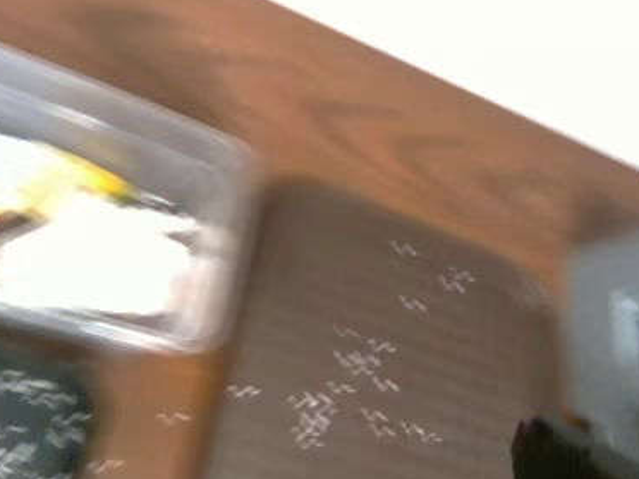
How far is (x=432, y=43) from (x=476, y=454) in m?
0.37

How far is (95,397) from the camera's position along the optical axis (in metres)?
0.34

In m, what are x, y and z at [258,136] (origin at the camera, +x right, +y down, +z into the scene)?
(-0.052, -0.086, 0.465)

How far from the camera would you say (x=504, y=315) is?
526mm

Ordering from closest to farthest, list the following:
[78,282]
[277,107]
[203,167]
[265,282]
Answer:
[78,282] < [203,167] < [265,282] < [277,107]

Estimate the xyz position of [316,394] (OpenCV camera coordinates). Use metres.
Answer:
(-0.003, 0.114, 0.412)

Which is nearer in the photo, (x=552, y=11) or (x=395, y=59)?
(x=552, y=11)

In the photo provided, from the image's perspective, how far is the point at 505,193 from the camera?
0.58 metres

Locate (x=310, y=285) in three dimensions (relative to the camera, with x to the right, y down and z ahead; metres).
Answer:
(-0.009, 0.036, 0.439)

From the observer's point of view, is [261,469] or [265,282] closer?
[261,469]

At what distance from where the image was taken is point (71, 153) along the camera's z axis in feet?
1.16

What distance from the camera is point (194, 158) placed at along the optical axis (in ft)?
1.14

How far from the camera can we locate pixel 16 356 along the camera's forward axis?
32.2 centimetres

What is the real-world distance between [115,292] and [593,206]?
525 mm

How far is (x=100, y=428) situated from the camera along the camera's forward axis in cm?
33.6

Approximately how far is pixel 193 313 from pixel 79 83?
0.15 m

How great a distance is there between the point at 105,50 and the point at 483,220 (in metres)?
0.37

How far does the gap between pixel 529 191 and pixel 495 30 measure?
6.61 inches

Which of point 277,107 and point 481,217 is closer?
point 277,107

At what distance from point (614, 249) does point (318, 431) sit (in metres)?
0.33

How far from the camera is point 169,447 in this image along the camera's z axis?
351mm

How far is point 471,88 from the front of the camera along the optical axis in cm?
60.5

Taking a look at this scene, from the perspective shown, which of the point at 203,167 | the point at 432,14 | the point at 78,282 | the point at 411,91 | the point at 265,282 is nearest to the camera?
the point at 78,282
